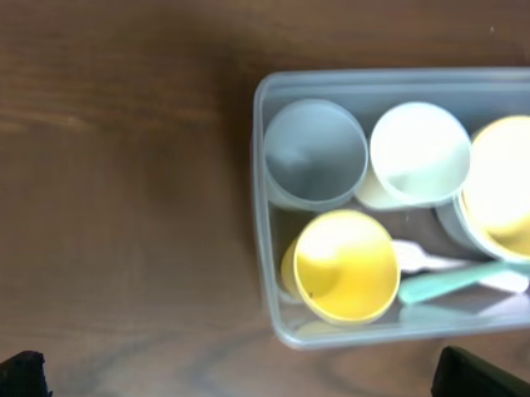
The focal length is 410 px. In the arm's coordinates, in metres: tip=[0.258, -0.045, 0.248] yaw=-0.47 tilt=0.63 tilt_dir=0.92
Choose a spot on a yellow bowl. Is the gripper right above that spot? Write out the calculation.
Yellow bowl: pixel (338, 262)
Where the gripper would land: (191, 311)
Error right in the image ≈ 0.108 m
Error up in the image ≈ 0.040 m
Image right, in the arm's axes = (cos(yaw), sin(yaw)) = (cos(-0.47), sin(-0.47)) = (0.892, -0.453)
Image up, in the arm's axes = (-sin(yaw), cos(yaw)) = (0.453, 0.892)
Move = error right * image right + error up * image up = 0.108 * (0.892, -0.453) + 0.040 * (0.453, 0.892) = (0.114, -0.013) m
Goal = tip + move = (0.258, -0.045) + (0.114, -0.013) = (0.372, -0.058) m
Length of the move = sqrt(0.114^2 + (-0.013)^2) = 0.115 m
Lined up (within 0.02 m)? 0.115 >= 0.02, so no
